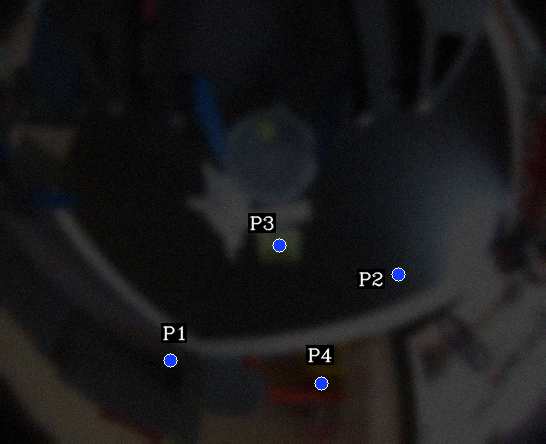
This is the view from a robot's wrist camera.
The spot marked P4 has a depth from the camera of 1114 millimeters.
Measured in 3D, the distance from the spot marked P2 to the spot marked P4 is 1479 millimeters.
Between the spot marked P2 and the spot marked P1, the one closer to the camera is the spot marked P2.
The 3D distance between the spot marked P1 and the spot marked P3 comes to 878 millimeters.
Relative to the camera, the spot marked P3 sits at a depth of 201 millimeters.
